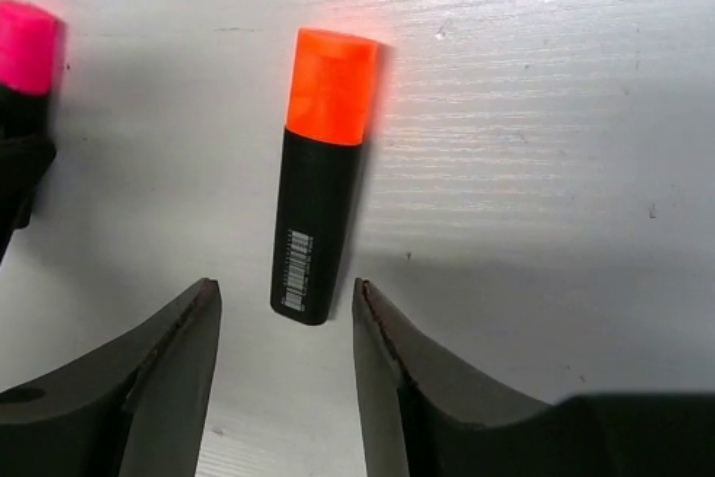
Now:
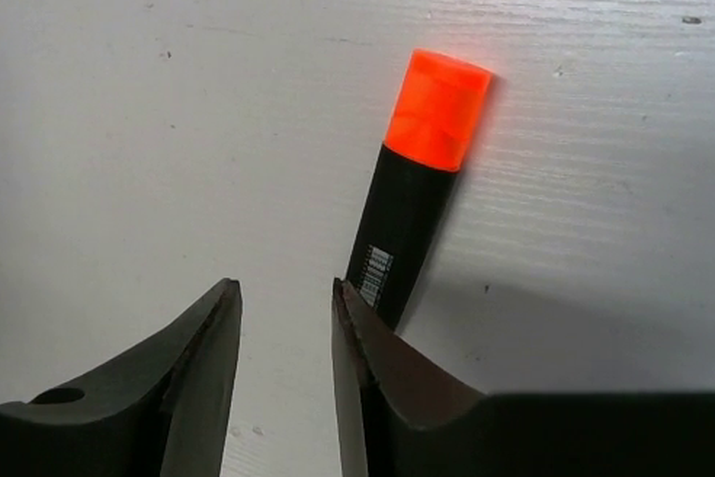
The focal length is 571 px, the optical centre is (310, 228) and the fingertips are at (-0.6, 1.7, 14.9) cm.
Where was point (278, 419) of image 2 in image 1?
[249, 417]
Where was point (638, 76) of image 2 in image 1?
[515, 27]
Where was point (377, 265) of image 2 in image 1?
[299, 248]
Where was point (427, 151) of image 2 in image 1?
[329, 129]
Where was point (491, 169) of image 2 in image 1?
[394, 137]
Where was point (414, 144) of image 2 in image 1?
[316, 124]
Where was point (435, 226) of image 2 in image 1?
[349, 201]
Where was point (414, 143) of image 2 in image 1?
[315, 122]
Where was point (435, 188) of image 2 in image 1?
[343, 164]
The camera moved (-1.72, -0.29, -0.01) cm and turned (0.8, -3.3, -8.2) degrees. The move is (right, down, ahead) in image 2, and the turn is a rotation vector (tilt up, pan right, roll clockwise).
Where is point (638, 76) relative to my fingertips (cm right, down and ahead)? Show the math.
In image 1: (515, 27)
Lens distortion: small
Without the rotation = (515, 27) rotated by (-0.8, 3.3, 8.2) degrees = (579, 65)
Disparity in x = 579 − 638 = -59 px
Pixels from centre = 579 − 310 = 269 px
Depth = (focal length × move right − pixels from centre × move ahead) / disparity = (571 × (-1.72) − 269 × (-0.01)) / (-59) = (-982.12 − (-2.69)) / (-59) = -979.43 / (-59) = 16.6 cm
Right of the camera ≈ 9.7 cm
Down from the camera ≈ -4.5 cm
Offset = (right, down, depth) − fingertips = (9.7, -4.5, 16.6) − (-0.6, 1.7, 14.9) = (10.3, -6.2, 1.7) cm
Would closing now pinch that exact spot? no
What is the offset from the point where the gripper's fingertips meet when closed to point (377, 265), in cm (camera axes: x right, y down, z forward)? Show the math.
In image 1: (299, 248)
Lens distortion: small
Without the rotation = (299, 248) rotated by (-0.8, 3.3, 8.2) degrees = (328, 257)
Disparity in x = 328 − 377 = -49 px
Pixels from centre = 328 − 310 = 18 px
Depth = (focal length × move right − pixels from centre × move ahead) / disparity = (571 × (-1.72) − 18 × (-0.01)) / (-49) = (-982.12 − (-0.18)) / (-49) = -981.94 / (-49) = 20.0 cm
Right of the camera = (x − centre x) × depth / focal length = (377 − 310) × 20.0 / 571 = 2.3 cm
Down from the camera = (y − centre y) × depth / focal length = (265 − 228) × 20.0 / 571 = 1.3 cm
Offset = (right, down, depth) − fingertips = (2.3, 1.3, 20.0) − (-0.6, 1.7, 14.9) = (2.9, -0.4, 5.1) cm
Would closing now pinch that exact spot? no
